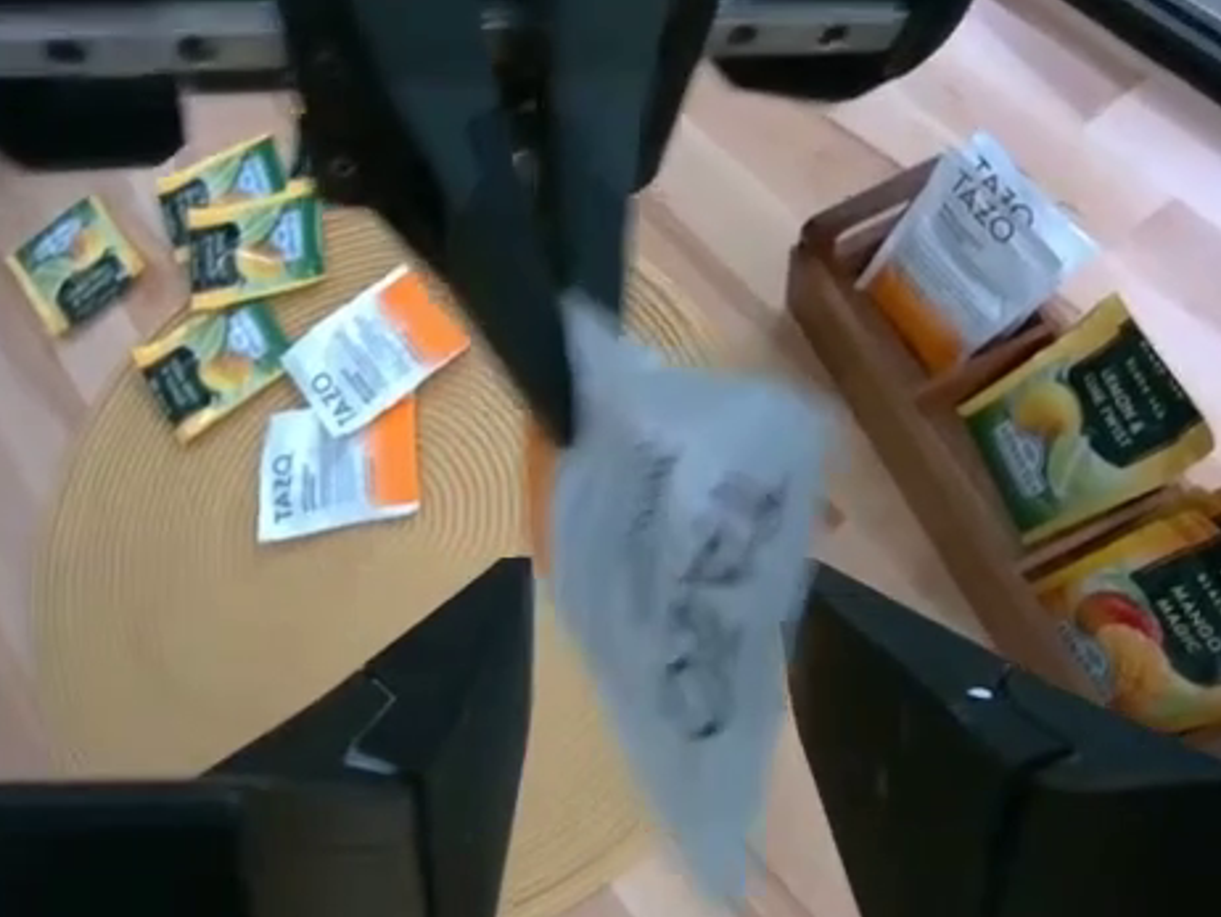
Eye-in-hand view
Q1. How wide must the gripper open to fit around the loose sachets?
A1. Around 7.1 centimeters across.

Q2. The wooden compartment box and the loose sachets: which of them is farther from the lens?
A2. Probably the loose sachets.

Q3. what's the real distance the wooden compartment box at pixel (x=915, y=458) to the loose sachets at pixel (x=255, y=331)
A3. Approximately 33.0 centimeters.

